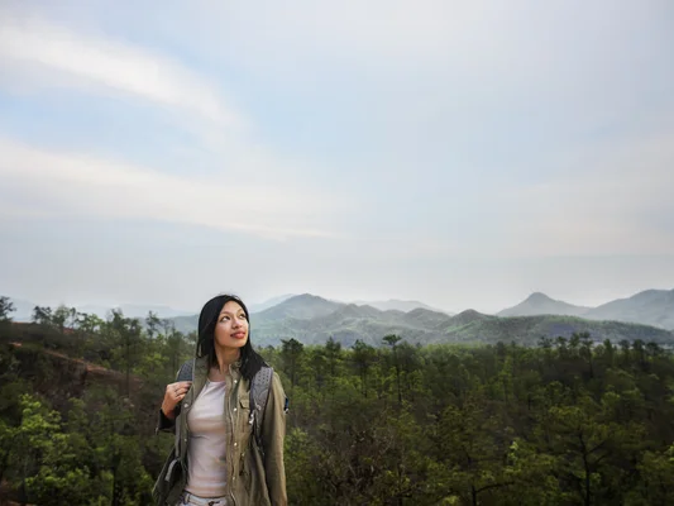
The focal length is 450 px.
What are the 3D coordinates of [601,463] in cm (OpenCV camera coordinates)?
(1560, 1246, 2577)

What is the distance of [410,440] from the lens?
961 inches

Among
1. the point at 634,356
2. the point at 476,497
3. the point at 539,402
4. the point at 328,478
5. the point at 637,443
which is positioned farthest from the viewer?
the point at 634,356

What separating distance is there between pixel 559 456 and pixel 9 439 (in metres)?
31.0

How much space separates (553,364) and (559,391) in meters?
8.54

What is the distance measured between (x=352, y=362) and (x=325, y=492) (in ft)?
85.1

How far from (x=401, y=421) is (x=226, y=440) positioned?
26.2 metres

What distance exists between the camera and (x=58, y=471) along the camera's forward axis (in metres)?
24.1

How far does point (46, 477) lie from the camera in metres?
22.2

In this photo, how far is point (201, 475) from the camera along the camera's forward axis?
225cm

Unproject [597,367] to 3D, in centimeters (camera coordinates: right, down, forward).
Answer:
(2698, 1190, 4523)

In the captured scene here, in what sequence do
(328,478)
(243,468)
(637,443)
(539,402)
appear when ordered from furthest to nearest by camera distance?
(539,402) → (637,443) → (328,478) → (243,468)

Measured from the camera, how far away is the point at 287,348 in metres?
40.1

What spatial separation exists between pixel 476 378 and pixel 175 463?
44.3 metres

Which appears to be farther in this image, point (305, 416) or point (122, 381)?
point (122, 381)

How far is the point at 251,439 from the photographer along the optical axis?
231 cm

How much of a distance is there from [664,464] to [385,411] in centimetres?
1566

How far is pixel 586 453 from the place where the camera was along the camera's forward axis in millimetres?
24192

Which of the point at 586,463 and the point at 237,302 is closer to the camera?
the point at 237,302

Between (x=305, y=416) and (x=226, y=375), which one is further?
(x=305, y=416)

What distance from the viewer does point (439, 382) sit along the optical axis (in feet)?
134

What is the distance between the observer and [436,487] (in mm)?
19505

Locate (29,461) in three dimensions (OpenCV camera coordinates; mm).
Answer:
(-16350, 11122, 24312)
